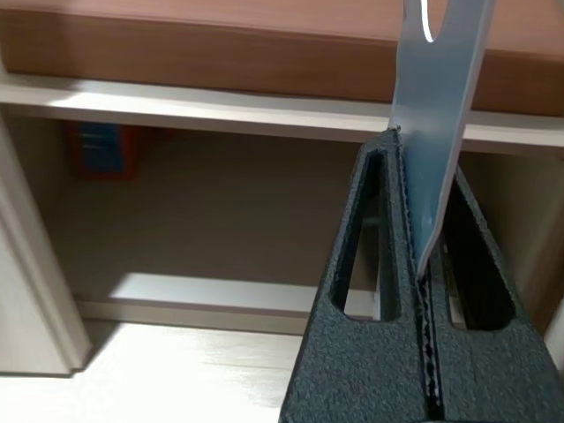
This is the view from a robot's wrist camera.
(1) Tell which is farther away: point (285, 184) or point (13, 322). Tell me briefly.
Solution: Point (285, 184) is farther.
(2) Please tell me the depth of point (251, 260) as seen from the camera. Report lengths in mm. Tell me briefly.
Solution: I'd estimate 966 mm.
(3) In this picture, how far from the camera is point (156, 402)? Report lengths in mm. Tell me briefly.
Solution: That's 865 mm.
(4) Please report how much more distance separates the camera from point (204, 163) than from point (284, 81). Report lengths in mm. Tell me briefly.
Solution: Around 447 mm deeper.
(5) How far back from the lens is point (23, 283)? Report lengths in mm. Tell me briefly.
Solution: Point (23, 283) sits about 745 mm away.
